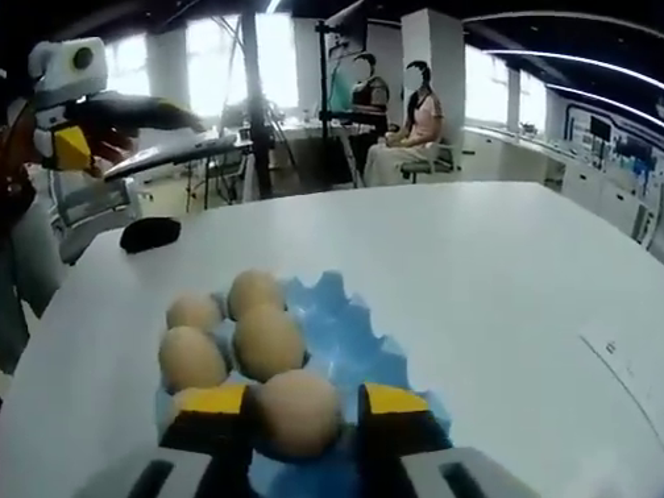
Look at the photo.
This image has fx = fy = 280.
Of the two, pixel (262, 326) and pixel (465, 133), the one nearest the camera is pixel (262, 326).
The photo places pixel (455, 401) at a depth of 0.156 metres.
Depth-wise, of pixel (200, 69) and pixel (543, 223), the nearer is pixel (543, 223).
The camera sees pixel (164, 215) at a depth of 2.400 metres.
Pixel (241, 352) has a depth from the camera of 0.145 metres.
